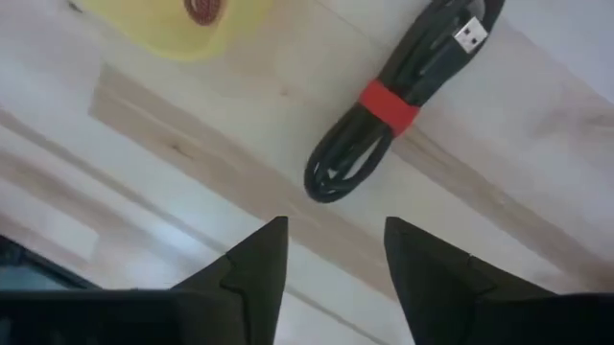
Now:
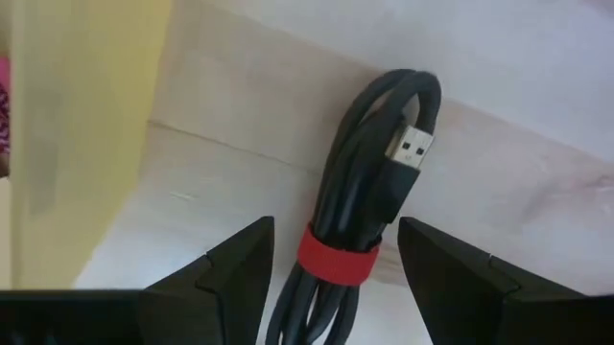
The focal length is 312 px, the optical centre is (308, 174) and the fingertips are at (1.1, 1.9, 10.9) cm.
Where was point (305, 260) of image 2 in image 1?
[365, 97]
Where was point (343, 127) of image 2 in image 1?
[422, 16]
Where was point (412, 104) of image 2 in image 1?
[477, 2]
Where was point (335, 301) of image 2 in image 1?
[375, 134]
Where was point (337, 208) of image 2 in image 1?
[402, 64]
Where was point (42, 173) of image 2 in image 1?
out of view
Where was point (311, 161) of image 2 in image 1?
[387, 39]
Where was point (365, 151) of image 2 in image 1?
[438, 27]
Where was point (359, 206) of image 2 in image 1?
[418, 65]
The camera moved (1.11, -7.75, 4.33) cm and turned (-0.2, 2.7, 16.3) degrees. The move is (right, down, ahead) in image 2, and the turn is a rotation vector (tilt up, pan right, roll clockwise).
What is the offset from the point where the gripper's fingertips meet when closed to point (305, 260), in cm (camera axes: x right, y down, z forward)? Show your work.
Same point in image 1: (365, 97)
Lens distortion: small
Without the rotation = (365, 97) rotated by (0.2, -2.7, -16.3) degrees = (326, 86)
Parallax in y = 86 - 260 = -174 px
Pixels from centre = 86 - 174 = -88 px
Depth = (focal length * move down - pixels from centre * move ahead) / parallax = (312 * (-7.75) - (-88) * 4.33) / (-174) = (-2418 - (-381.04)) / (-174) = -2036.96 / (-174) = 11.7 cm
Right of the camera = (x - centre x) * depth / focal length = (305 - 308) * 11.7 / 312 = -0.1 cm
Down from the camera = (y - centre y) * depth / focal length = (260 - 174) * 11.7 / 312 = 3.2 cm
Offset = (right, down, depth) - fingertips = (-0.1, 3.2, 11.7) - (1.1, 1.9, 10.9) = (-1.2, 1.3, 0.8) cm
Is that point where the fingertips would close? maybe
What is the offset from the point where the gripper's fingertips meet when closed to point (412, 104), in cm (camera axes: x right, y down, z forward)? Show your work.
Same point in image 1: (477, 2)
Lens distortion: small
Without the rotation = (477, 2) rotated by (0.2, -2.7, -16.3) degrees = (405, -34)
Parallax in y = -34 - 104 = -138 px
Pixels from centre = -34 - 174 = -208 px
Depth = (focal length * move down - pixels from centre * move ahead) / parallax = (312 * (-7.75) - (-208) * 4.33) / (-138) = (-2418 - (-900.64)) / (-138) = -1517.36 / (-138) = 11.0 cm
Right of the camera = (x - centre x) * depth / focal length = (412 - 308) * 11.0 / 312 = 3.7 cm
Down from the camera = (y - centre y) * depth / focal length = (104 - 174) * 11.0 / 312 = -2.5 cm
Offset = (right, down, depth) - fingertips = (3.7, -2.5, 11.0) - (1.1, 1.9, 10.9) = (2.6, -4.4, 0.1) cm
Is that point where the fingertips would close? no
